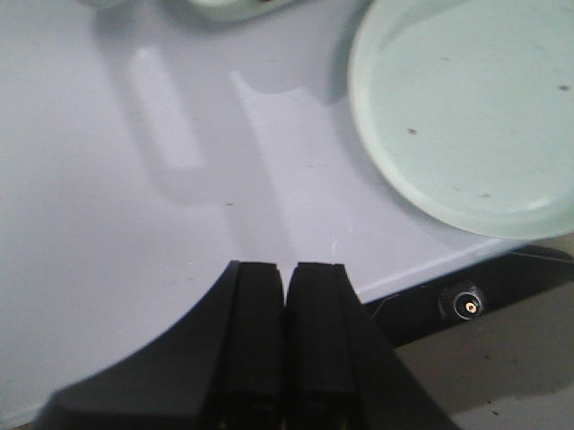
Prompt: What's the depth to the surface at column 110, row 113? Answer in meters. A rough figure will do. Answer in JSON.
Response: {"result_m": 0.32}

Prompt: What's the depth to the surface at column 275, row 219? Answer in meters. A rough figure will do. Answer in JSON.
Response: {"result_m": 0.30}

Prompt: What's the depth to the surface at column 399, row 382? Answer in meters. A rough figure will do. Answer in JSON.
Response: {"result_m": 0.07}

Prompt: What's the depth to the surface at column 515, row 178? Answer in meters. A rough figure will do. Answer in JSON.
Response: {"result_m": 0.28}

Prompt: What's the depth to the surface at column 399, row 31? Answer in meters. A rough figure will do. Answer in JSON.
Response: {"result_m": 0.30}

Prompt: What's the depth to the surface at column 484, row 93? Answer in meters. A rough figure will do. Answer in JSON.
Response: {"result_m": 0.29}

